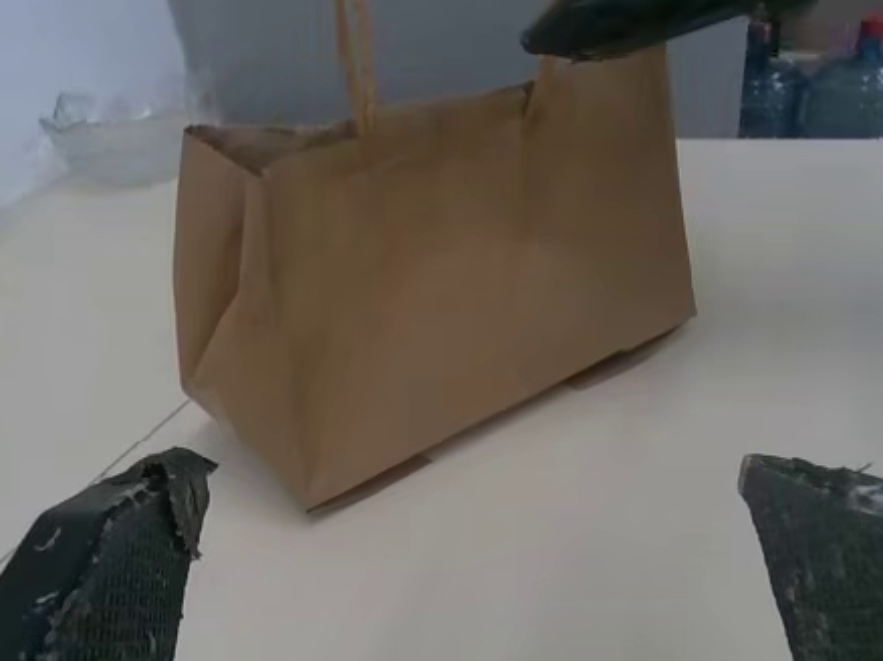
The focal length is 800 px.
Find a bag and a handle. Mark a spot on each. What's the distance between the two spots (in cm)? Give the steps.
Bag: at (398, 273), depth ~ 29.0 cm
Handle: at (365, 107), depth ~ 27.8 cm
Difference across the image ~ 5.7 cm
Depth difference = 29.0 - 27.8 = 1.2 cm
Total distance = sqrt(difference across the image**2 + depth difference**2) = sqrt(5.7**2 + 1.2**2) = 5.8 cm
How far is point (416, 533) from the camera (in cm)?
30.1
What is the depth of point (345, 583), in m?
0.285
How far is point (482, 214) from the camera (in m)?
0.301
